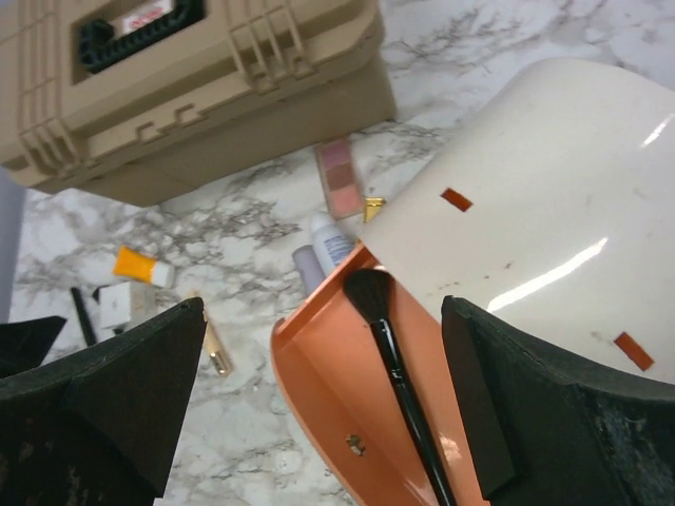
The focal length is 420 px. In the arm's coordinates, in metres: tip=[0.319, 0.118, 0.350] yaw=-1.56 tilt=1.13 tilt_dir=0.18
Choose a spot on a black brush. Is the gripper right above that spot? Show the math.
Black brush: pixel (366, 287)
Going straight down, the gripper lands at: (408, 331)
Offset right in the image ≈ -0.026 m
Offset up in the image ≈ 0.031 m
Image right, in the arm's axes = (cos(yaw), sin(yaw)) = (cos(-1.56), sin(-1.56)) = (0.011, -1.000)
Image up, in the arm's axes = (-sin(yaw), cos(yaw)) = (1.000, 0.011)
Move = offset right · image right + offset up · image up = -0.026 · (0.011, -1.000) + 0.031 · (1.000, 0.011) = (0.031, 0.026) m
New position = tip + move = (0.319, 0.118) + (0.031, 0.026) = (0.350, 0.144) m
Distance to move = √(0.031² + 0.026²) = 0.040 m
Lined up (within 0.02 m)? 0.040 ≥ 0.02, so no
